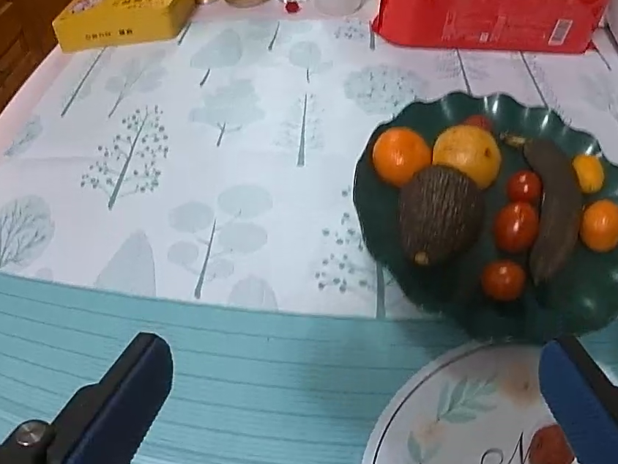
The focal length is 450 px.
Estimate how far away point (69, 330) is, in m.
0.28
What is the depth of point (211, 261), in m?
0.32
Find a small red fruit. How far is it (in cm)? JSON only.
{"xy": [551, 448], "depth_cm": 21.7}
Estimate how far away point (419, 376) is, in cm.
27.2
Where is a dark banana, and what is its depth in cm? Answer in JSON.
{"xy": [559, 215], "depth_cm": 30.6}
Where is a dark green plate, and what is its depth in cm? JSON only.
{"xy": [507, 324], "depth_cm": 27.7}
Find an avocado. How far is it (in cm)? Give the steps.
Pixel: (438, 215)
Edges: (438, 264), (443, 165)
Apparent span = √((443 - 438)² + (264 - 165)²) = 99 px
Actual span ≈ 6.5 cm
Distance = focal length × actual span / apparent span = 450 × 6.5 / 99 = 29.5 cm
